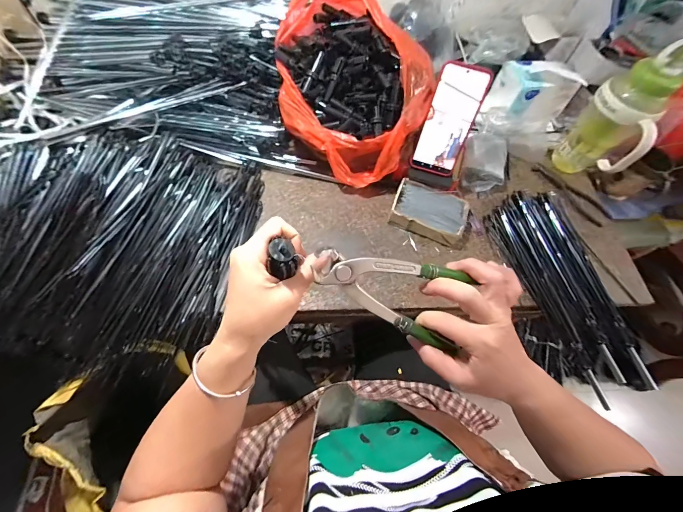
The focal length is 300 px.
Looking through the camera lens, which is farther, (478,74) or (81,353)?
(478,74)

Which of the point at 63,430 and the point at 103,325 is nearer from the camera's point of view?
the point at 103,325

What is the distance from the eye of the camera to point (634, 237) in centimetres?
76.9

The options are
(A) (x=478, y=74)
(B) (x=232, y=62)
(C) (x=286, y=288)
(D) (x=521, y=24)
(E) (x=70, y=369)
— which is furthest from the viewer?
(D) (x=521, y=24)

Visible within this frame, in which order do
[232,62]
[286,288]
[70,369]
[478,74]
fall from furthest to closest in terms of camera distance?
[232,62], [478,74], [70,369], [286,288]

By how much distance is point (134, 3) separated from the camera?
1.823ft

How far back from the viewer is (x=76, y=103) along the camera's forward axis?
0.526 m

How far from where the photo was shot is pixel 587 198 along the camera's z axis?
62.4cm

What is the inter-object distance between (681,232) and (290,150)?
3.728 ft

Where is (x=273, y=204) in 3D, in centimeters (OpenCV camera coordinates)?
(-12.4, -9.3, 55.1)

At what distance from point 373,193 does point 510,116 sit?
366 mm

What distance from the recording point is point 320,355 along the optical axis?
1168 mm

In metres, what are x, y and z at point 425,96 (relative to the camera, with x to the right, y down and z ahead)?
(0.136, -0.257, 0.486)

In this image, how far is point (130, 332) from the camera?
1.355 ft

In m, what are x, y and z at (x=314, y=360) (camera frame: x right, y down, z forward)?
(-0.104, 0.407, 1.177)

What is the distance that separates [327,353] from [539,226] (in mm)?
864

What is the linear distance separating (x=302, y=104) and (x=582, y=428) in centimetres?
55.8

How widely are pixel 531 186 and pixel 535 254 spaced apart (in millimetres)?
182

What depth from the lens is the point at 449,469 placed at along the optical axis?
0.785 feet

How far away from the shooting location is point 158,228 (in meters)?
0.459

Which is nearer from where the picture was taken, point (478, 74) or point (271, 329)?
point (271, 329)

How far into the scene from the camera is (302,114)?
50.4cm

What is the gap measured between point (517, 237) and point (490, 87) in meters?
0.411
